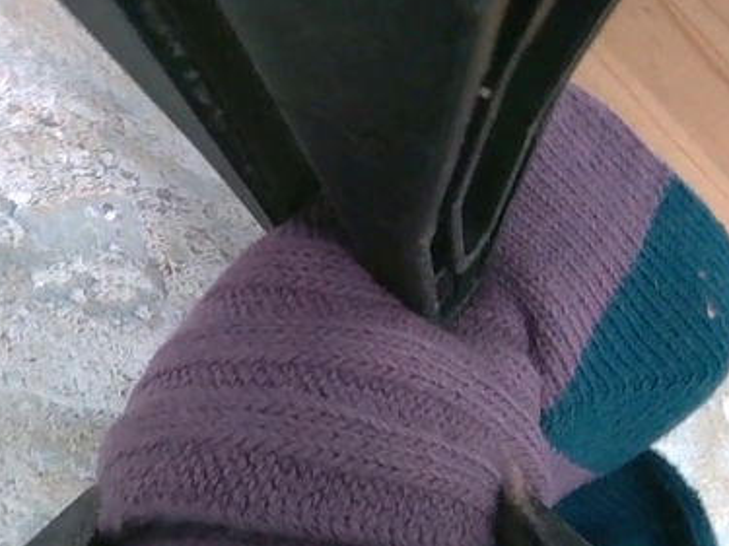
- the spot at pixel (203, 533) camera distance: 73mm.
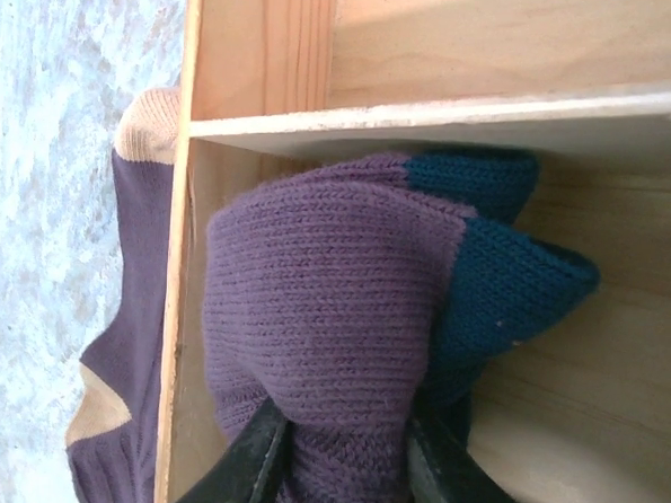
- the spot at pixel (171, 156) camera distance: 169mm.
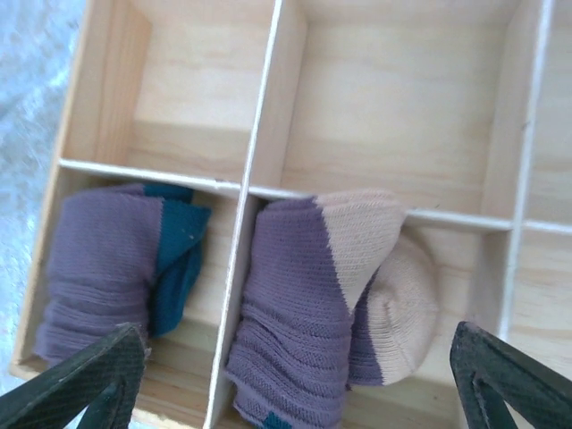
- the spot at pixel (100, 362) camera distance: 75mm.
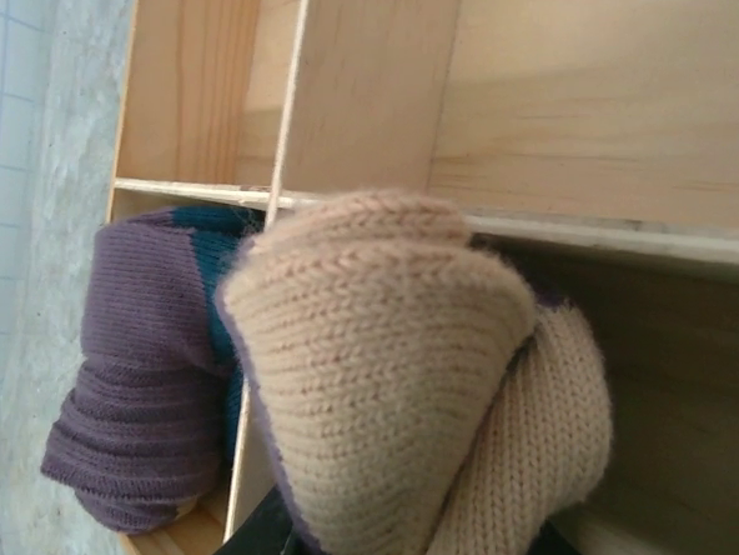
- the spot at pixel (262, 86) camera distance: 189mm.
